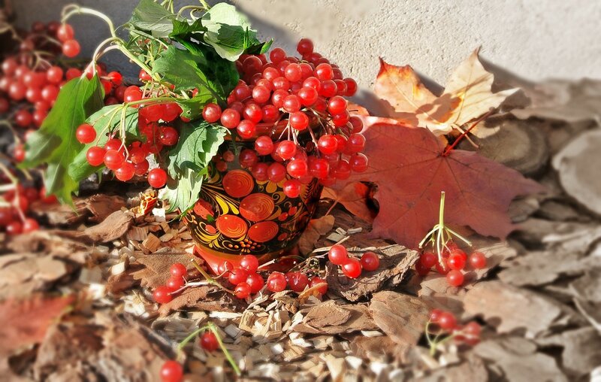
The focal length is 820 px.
**Question:** From the camera's point of view, is the cluster of red berries @ (300, 110) or the brown fallen leaf @ (442, 107) farther away?
**Answer:** brown fallen leaf

**Question:** Give me the depth of the curled dry leaf @ (432, 175). Answer in centimetres. Leave out the unit.
**Answer:** 47.0

**Question:** Is the wood bark piece @ (511, 307) nearer to the camera than the viburnum berry cluster @ (447, 253), or the other way round?
**Answer:** wood bark piece

**Question:** Can you estimate how far the cluster of red berries @ (300, 110) is from the surface at (44, 212) (centimetres)? Leave out the unit.
**Answer:** 13.2

**Question:** distance camera the surface at (431, 92)
Answer in centimetres. Leave out the unit.
**Answer:** 51.3

**Question:** Find the distance between the surface at (28, 188) and the camera. Answer in centimetres. Leave out the unit.
**Answer:** 32.1

